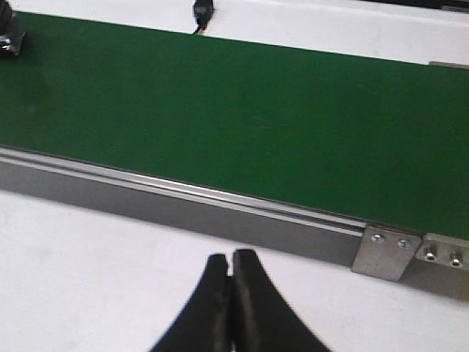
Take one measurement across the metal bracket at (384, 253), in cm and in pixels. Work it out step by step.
True span: about 3.3 cm
Edge pixels: (359, 247), (410, 259)
Span in pixels = sqrt((410 - 359)^2 + (259 - 247)^2) = 52 px
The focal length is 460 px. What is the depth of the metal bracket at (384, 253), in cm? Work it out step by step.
Distance = focal length * true span / span in pixels = 460 * 3.3 / 52 = 29.2 cm
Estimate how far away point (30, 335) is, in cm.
32.6
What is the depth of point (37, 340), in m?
0.324
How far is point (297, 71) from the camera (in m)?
0.363
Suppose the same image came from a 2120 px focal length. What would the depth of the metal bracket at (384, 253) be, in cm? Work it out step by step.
Distance = focal length * true span / span in pixels = 2120 * 3.3 / 52 = 134.5 cm
